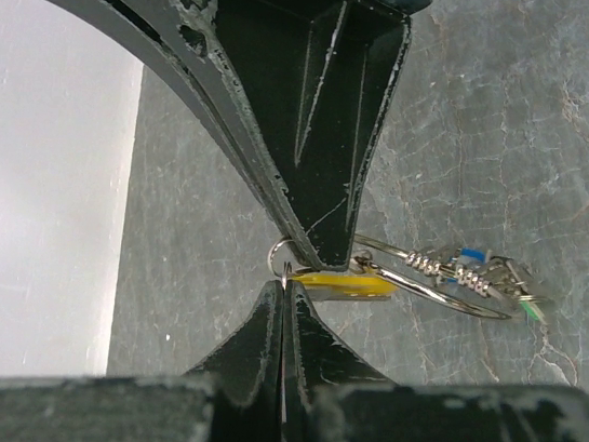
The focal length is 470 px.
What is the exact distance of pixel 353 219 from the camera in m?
0.151

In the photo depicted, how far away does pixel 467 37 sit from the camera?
0.354 m

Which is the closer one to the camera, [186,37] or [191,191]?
[186,37]

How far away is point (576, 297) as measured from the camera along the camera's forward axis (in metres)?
0.279

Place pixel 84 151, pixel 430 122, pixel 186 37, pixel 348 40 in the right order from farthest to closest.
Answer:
pixel 84 151, pixel 430 122, pixel 348 40, pixel 186 37

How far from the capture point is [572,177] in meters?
0.291

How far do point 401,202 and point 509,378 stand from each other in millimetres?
147

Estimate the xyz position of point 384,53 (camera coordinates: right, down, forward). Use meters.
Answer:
(0.028, -0.052, 0.146)

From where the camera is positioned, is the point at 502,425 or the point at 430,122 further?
the point at 430,122

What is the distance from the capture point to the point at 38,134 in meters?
0.633

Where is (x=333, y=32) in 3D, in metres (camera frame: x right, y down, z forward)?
(0.011, -0.054, 0.135)

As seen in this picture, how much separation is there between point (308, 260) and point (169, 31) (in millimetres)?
77

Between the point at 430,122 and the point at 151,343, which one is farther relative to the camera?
the point at 151,343

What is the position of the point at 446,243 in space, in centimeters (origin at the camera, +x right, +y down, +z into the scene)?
(11.1, 1.7, 34.0)

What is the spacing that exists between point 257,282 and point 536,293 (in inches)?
10.22

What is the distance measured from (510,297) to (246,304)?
259 millimetres

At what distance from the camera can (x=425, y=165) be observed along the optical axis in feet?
1.188

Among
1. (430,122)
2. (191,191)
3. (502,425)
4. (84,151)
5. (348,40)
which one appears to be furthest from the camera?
(84,151)

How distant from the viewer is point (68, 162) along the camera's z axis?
2.172ft

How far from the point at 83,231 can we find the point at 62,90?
20.2 centimetres

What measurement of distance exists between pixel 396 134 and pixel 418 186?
5.1 centimetres

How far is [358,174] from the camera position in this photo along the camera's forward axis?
0.150 m

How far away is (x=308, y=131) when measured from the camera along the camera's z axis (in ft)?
0.459
